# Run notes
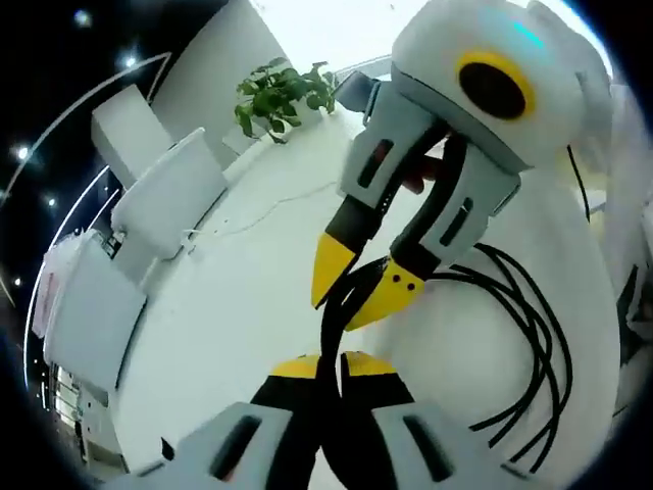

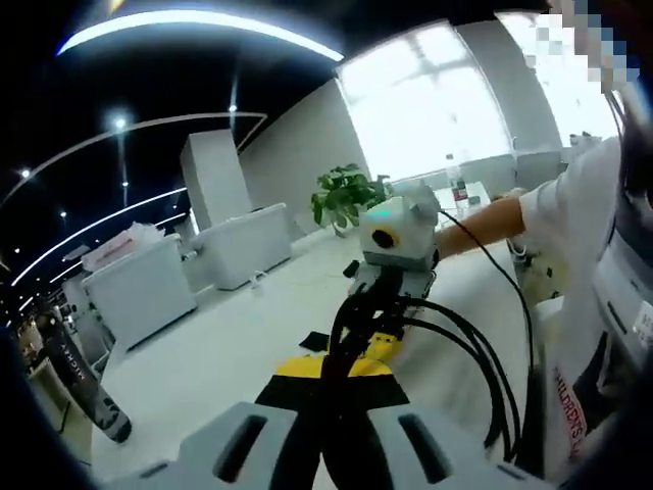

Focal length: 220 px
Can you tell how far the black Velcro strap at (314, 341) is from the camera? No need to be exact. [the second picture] Around 31cm.
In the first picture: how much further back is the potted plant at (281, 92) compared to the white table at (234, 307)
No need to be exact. Around 34cm, I think.
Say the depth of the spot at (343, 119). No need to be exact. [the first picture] I'd estimate 59cm.
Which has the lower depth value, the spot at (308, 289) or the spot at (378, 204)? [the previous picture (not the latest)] The spot at (378, 204) is closest.
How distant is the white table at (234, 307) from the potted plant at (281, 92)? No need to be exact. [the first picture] Roughly 70cm in a straight line.
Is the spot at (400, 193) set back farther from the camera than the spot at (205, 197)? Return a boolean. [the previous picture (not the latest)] false
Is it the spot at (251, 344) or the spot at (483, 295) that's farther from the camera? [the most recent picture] The spot at (251, 344) is further.
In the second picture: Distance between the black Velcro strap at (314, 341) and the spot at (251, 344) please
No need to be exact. Somewhere around 13cm.
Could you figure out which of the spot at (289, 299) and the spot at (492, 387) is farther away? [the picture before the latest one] Looks like the spot at (289, 299).
